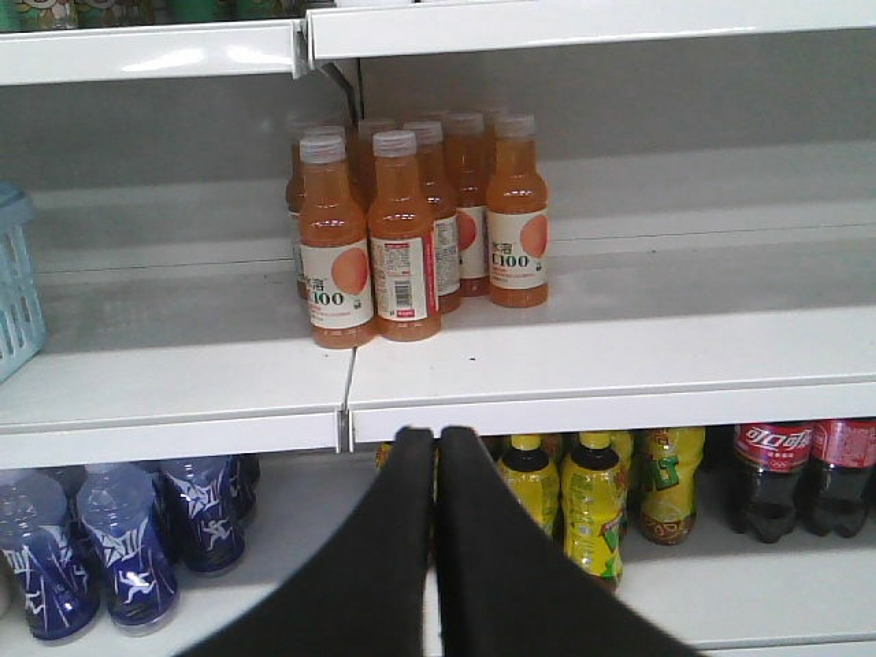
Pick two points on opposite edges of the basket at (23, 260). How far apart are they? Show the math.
True span ≈ 16.2 cm
Edge pixels: (23, 195), (23, 364)
Span in pixels = 364 - 195 = 169 px
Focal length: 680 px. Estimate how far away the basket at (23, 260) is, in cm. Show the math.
Depth = focal length · true span / span in pixels = 680 · 16.2 / 169 = 65.2 cm
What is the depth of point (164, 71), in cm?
44.3
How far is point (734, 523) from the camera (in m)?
0.815
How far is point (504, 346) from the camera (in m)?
0.648
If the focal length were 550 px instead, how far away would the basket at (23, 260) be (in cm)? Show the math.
Depth = focal length · true span / span in pixels = 550 · 16.2 / 169 = 52.7 cm
